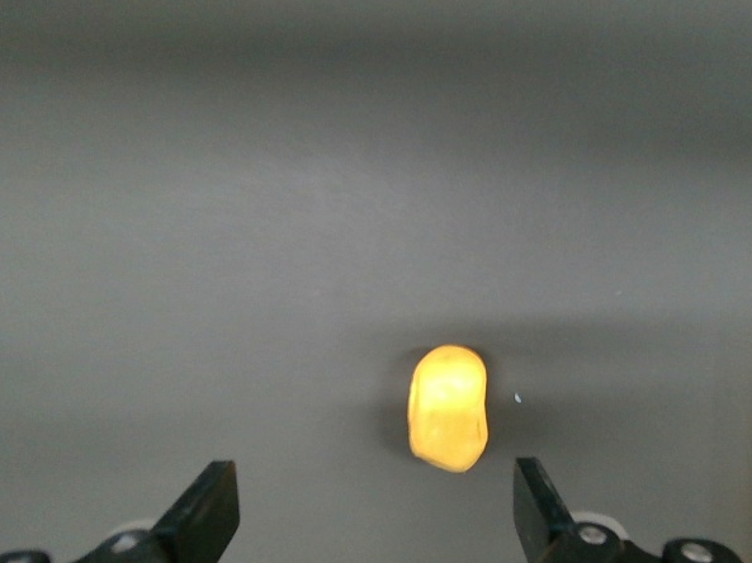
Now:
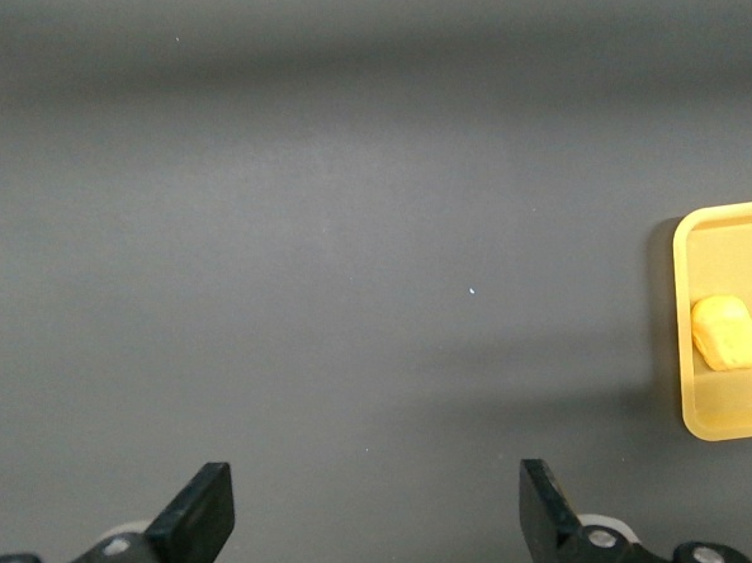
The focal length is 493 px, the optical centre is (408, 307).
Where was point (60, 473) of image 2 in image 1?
out of view
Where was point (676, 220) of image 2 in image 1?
out of view
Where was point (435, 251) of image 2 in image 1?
[473, 337]
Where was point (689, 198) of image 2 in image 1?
out of view
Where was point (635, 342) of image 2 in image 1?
[741, 488]
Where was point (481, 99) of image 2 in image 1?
[560, 127]
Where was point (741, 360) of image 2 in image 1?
out of view
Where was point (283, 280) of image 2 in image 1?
[251, 358]
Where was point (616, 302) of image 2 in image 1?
[720, 430]
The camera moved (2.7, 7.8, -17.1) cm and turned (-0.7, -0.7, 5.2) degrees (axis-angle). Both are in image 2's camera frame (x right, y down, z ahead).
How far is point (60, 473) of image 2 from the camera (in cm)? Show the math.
In image 1: out of view, so can't triangulate
Depth ≈ 59.9 cm
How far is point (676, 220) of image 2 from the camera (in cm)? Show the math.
In image 1: out of view, so can't triangulate
Depth ≈ 55.6 cm
